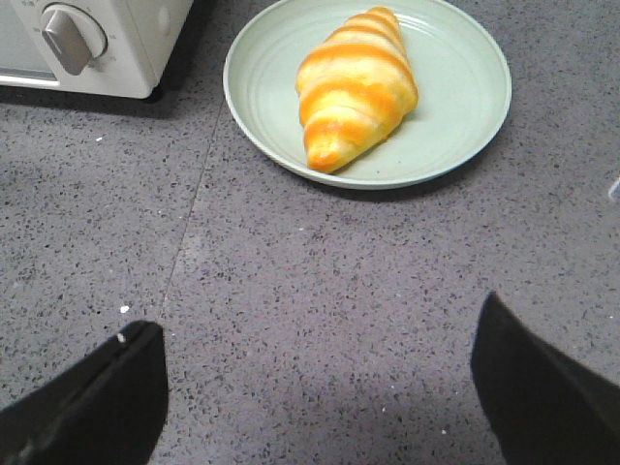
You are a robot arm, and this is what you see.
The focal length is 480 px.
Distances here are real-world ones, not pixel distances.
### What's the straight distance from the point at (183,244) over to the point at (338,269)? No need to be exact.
approximately 4 inches

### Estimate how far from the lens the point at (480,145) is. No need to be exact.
approximately 12 inches

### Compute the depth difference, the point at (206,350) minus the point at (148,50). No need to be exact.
approximately -2 inches

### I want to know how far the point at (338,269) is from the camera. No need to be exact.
approximately 11 inches

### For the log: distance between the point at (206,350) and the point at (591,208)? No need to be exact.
approximately 10 inches

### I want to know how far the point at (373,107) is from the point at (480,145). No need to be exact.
approximately 3 inches

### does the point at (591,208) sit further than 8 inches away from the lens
yes

